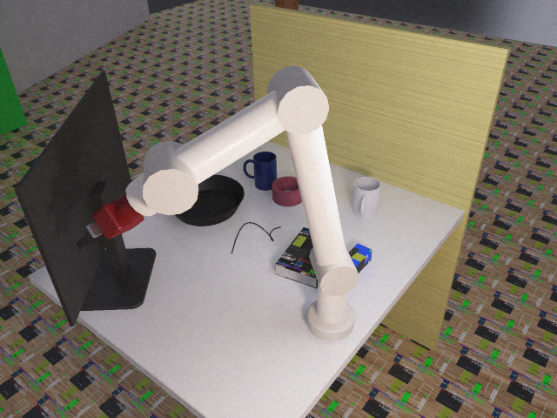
How big is the depth gap between the mug seen at (x=365, y=199) and the monitor seen at (x=71, y=204)?
1: 0.8 ft 2: 1.4 ft
2
Is distance camera to the spot at (x=194, y=252) smaller than 3 ft?
1: No 2: Yes
1
the depth at the spot at (x=325, y=206)?
1: 6.1 ft 2: 12.7 ft 3: 2.9 ft 4: 1.4 ft
3
